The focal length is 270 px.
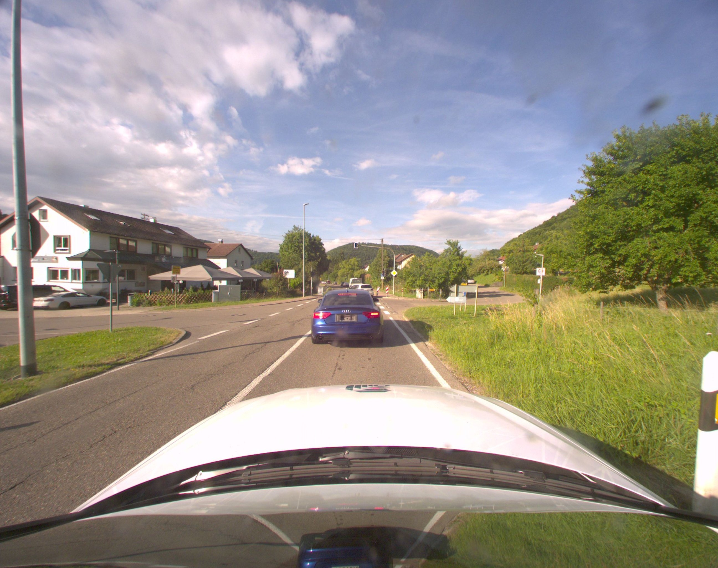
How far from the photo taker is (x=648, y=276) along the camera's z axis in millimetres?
11154

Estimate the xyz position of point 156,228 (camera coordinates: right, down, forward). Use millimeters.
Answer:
(-28640, -7333, 37067)

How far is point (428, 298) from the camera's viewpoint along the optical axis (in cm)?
2860

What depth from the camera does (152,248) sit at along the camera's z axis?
34441mm

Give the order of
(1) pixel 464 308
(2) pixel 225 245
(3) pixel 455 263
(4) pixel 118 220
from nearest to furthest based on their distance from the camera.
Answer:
(1) pixel 464 308 < (3) pixel 455 263 < (4) pixel 118 220 < (2) pixel 225 245

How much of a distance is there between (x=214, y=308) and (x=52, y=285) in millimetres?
20280

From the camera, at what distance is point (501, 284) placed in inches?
2188

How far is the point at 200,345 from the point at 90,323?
39.5 feet

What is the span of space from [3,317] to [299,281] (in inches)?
1075

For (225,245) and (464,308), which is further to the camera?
(225,245)

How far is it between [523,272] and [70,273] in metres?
59.6

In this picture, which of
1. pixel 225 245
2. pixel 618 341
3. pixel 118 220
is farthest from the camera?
pixel 225 245

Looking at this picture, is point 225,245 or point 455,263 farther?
point 225,245

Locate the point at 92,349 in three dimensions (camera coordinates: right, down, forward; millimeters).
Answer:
(-7629, 1859, 7549)

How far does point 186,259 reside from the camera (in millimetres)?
37546

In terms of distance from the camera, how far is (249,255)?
5723cm

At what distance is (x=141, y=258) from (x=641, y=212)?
4093 cm

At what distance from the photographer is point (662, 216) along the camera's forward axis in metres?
9.87

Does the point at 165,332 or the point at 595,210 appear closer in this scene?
the point at 165,332

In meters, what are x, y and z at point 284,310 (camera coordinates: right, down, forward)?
(-5.07, 1.75, 17.05)

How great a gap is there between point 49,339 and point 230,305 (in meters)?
12.7

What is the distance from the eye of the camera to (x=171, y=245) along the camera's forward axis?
115 feet

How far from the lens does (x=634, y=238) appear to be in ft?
33.3
